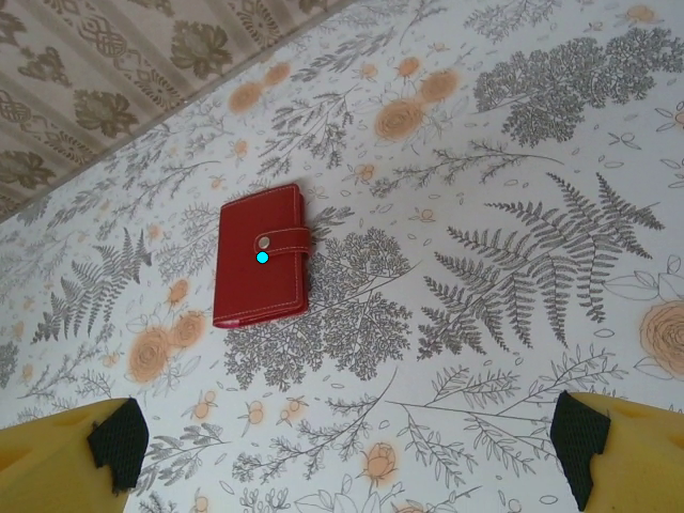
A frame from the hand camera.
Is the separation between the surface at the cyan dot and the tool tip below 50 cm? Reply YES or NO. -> YES
